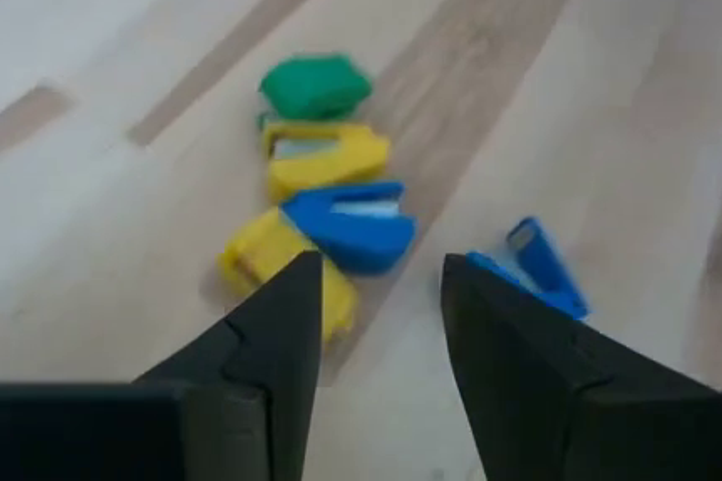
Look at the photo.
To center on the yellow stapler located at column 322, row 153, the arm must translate left.
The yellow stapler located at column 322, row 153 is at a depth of 167 mm.
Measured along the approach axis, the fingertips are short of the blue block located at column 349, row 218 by 46 mm.
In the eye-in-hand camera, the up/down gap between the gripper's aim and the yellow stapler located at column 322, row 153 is 5 mm up.
